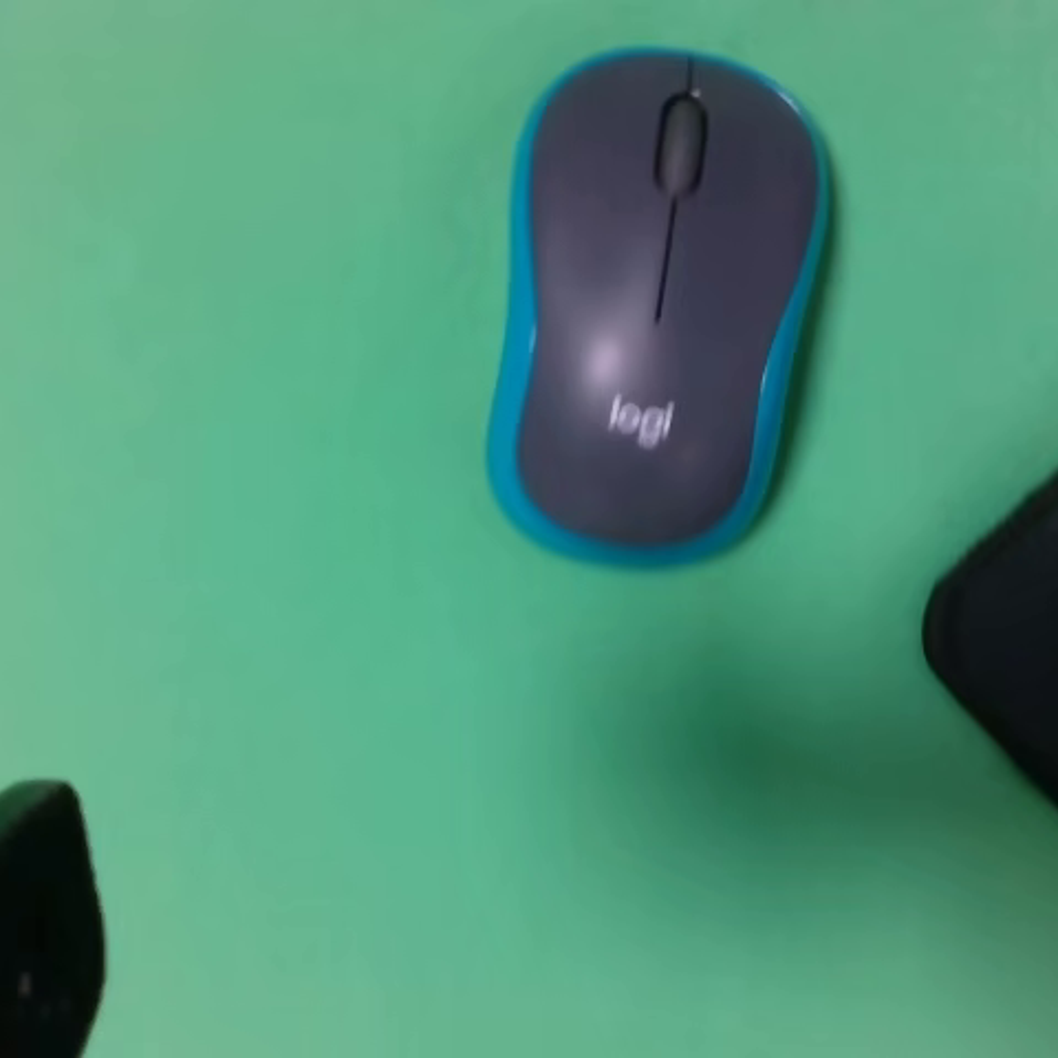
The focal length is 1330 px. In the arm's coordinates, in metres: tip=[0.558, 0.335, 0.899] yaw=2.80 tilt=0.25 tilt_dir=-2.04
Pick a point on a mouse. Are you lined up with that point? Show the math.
Mouse: pixel (673, 186)
Going straight down, the gripper lands at: (580, 557)
Offset right in the image ≈ 0.016 m
Offset up in the image ≈ 0.074 m
Image right, in the arm's axes = (cos(yaw), sin(yaw)) = (cos(2.80), sin(2.80)) = (-0.942, 0.335)
Image up, in the arm's axes = (-sin(yaw), cos(yaw)) = (-0.335, -0.942)
Move = offset right × image right + offset up × image up = 0.016 × (-0.942, 0.335) + 0.074 × (-0.335, -0.942) = (-0.040, -0.064) m
Goal = tip + move = (0.558, 0.335) + (-0.040, -0.064) = (0.518, 0.271) m
Length of the move = √((-0.040)² + (-0.064)²) = 0.075 m
Lined up (within 0.02 m)? 0.075 ≥ 0.02, so no
